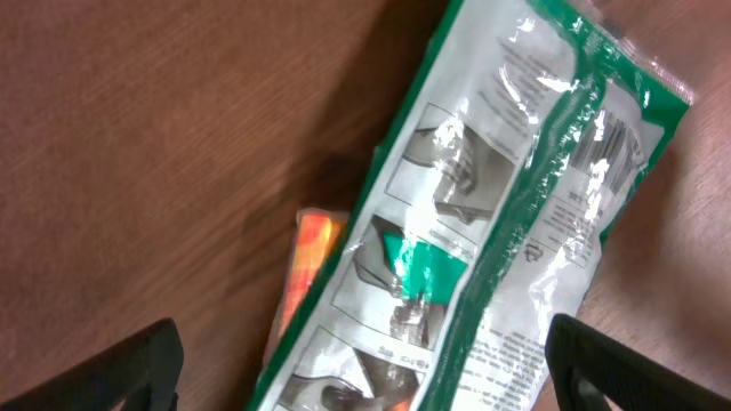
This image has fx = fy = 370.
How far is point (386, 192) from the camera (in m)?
0.142
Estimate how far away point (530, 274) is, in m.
0.170
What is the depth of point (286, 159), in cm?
17.2
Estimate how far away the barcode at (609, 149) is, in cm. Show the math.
Real span ≈ 2.9 cm
Edge pixels: (592, 176), (625, 125)
Span in pixels = sqrt((625 - 592)^2 + (176 - 125)^2) = 61 px
Depth = focal length * real span / span in pixels = 370 * 2.9 / 61 = 17.6 cm
